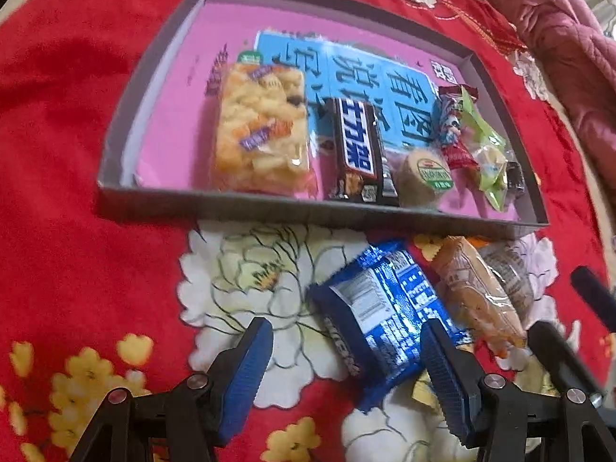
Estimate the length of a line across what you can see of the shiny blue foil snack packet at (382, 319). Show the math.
Real span ≈ 6.1 cm
Edge pixels: (337, 350), (432, 286)
Span in the image = √((432 - 337)² + (350 - 286)²) = 115 px
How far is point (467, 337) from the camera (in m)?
0.156
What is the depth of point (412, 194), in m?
0.168
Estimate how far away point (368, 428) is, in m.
0.130
